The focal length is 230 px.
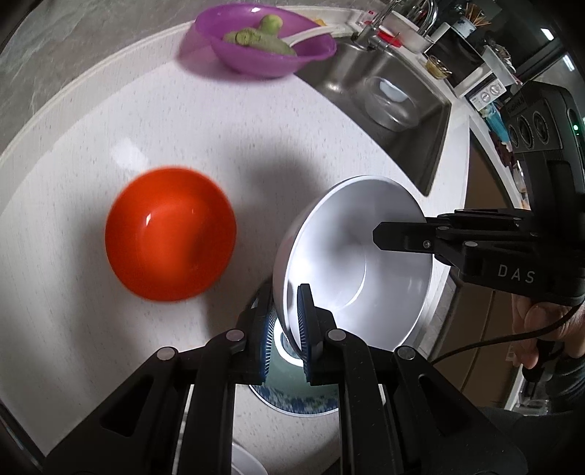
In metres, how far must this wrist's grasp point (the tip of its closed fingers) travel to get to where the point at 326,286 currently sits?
0.04

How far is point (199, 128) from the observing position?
0.24m

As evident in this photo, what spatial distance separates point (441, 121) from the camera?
0.60 meters

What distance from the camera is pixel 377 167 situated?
0.32 metres

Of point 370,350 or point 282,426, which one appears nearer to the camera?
point 370,350

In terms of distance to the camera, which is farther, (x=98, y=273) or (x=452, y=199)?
(x=452, y=199)

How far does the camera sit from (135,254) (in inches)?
7.02

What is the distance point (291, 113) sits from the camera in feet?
0.97

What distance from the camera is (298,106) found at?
30.4 centimetres

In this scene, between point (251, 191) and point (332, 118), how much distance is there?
19.6cm

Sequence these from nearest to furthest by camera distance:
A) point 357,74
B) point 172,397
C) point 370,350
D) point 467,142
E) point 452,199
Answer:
1. point 172,397
2. point 370,350
3. point 452,199
4. point 467,142
5. point 357,74

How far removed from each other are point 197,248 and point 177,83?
25.4 centimetres

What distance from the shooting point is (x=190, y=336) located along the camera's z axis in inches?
7.32

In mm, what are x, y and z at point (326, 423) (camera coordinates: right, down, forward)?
(46, 234, 205)

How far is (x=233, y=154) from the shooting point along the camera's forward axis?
9.68 inches

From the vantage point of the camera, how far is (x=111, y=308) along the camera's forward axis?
0.16 meters

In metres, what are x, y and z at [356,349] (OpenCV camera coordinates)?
(0.023, 0.039, 0.067)

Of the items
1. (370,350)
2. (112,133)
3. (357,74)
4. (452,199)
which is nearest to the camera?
(370,350)

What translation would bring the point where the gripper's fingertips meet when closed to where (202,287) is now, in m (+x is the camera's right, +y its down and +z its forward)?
(-0.074, 0.008, 0.045)

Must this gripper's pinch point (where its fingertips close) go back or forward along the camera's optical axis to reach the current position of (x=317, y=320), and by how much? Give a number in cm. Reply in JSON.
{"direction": "back", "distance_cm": 4.2}

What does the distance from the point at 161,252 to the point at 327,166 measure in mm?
230

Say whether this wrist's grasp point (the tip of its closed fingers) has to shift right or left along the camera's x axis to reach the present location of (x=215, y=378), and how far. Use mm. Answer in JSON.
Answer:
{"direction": "left", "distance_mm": 22}

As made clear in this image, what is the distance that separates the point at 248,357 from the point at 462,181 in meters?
0.64

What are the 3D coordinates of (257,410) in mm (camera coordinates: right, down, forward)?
(-35, 188, 186)

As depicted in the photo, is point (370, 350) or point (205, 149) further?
point (205, 149)

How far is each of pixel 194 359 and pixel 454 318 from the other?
6.702 feet

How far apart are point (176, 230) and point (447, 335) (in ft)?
6.51
